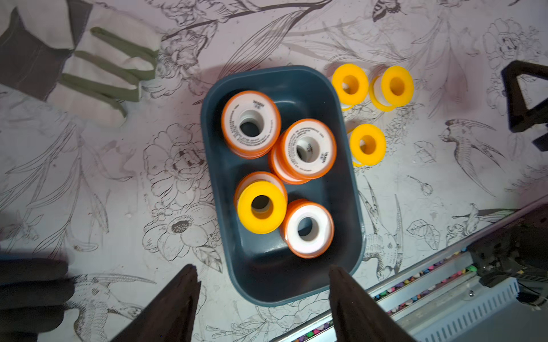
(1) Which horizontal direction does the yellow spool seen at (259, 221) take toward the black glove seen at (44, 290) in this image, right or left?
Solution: left
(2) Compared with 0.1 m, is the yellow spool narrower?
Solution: yep
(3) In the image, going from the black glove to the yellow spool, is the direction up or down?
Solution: up
